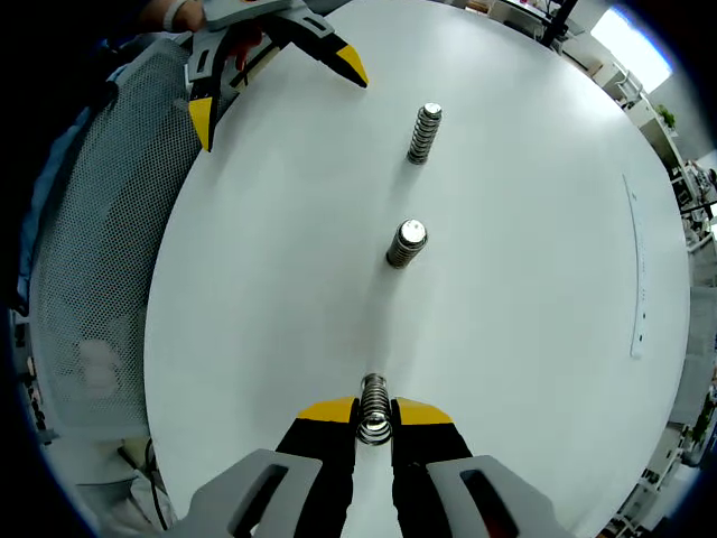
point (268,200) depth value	168 mm.
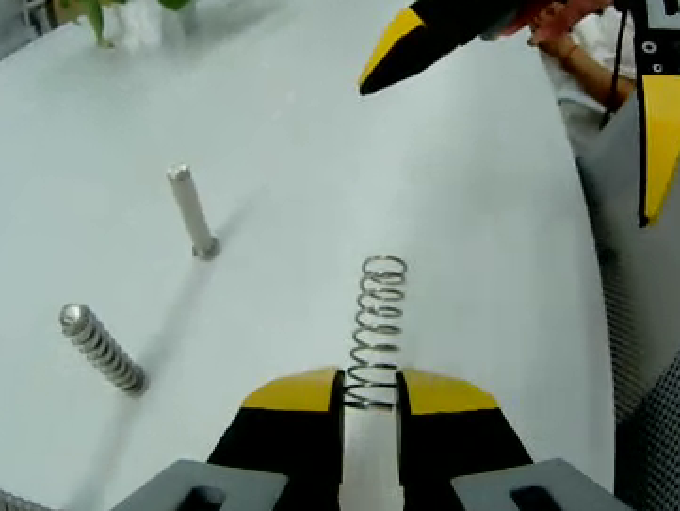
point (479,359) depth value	179 mm.
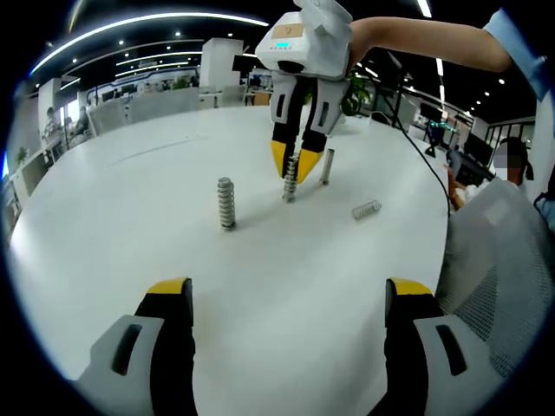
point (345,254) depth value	184 mm.
